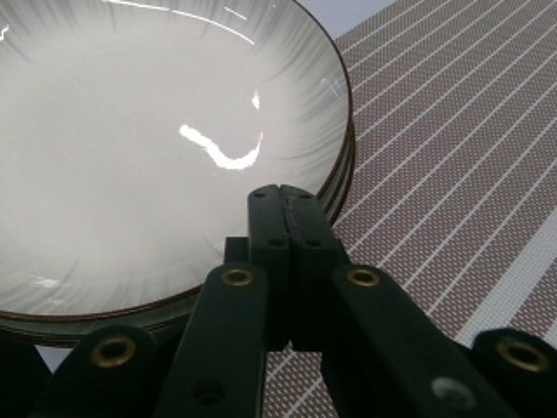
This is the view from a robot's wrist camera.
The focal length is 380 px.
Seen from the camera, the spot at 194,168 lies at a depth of 16.8 centimeters.
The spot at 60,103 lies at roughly 18.0 centimeters from the camera.
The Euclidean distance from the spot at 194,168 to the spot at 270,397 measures 9.8 centimeters.
